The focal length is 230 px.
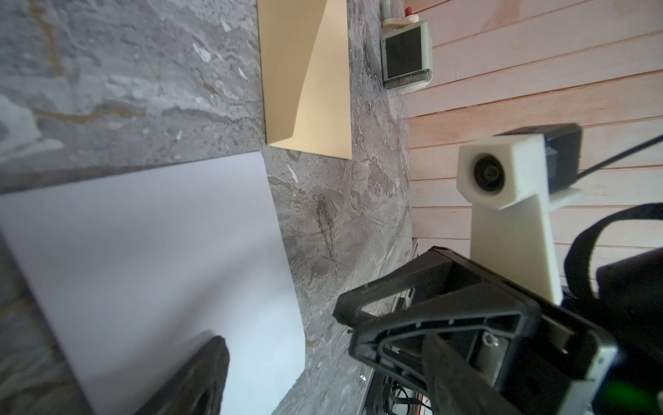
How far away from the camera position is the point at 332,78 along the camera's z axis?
0.587 ft

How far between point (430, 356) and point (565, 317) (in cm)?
7.5

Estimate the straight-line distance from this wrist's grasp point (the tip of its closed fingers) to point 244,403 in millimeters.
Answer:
52

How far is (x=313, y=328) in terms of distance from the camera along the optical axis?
0.160 metres

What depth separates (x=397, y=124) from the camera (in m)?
0.380

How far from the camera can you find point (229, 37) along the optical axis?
98mm

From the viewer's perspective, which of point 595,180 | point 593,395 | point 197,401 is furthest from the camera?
point 595,180

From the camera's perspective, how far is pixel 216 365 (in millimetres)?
84

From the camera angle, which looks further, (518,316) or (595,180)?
(595,180)

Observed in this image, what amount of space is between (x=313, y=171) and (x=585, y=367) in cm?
15.8

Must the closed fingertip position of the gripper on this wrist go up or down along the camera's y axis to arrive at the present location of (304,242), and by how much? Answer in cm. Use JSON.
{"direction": "up", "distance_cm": 3.2}

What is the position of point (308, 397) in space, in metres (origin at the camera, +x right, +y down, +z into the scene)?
(-0.011, 0.116, 0.155)

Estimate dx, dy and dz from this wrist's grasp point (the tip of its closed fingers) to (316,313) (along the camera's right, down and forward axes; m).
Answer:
(-0.007, 0.016, 0.068)

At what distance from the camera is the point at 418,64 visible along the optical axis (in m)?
0.276

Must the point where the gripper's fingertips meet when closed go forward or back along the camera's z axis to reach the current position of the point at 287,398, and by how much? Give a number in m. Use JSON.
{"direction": "forward", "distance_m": 0.040}

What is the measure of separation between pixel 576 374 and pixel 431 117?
49.1cm

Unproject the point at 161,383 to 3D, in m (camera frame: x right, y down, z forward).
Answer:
(-0.055, 0.053, 0.077)

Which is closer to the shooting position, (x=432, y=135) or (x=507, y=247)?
(x=507, y=247)

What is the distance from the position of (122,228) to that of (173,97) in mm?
43

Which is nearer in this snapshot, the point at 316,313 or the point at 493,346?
the point at 493,346

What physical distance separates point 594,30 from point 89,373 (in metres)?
0.657

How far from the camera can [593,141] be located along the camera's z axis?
1.339ft

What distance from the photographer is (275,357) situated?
0.126 meters

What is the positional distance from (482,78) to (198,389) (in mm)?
585

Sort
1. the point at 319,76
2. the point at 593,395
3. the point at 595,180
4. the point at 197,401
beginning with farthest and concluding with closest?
the point at 595,180, the point at 319,76, the point at 593,395, the point at 197,401

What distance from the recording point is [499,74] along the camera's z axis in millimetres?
435

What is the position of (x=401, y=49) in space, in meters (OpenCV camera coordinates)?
(0.091, -0.182, 0.279)
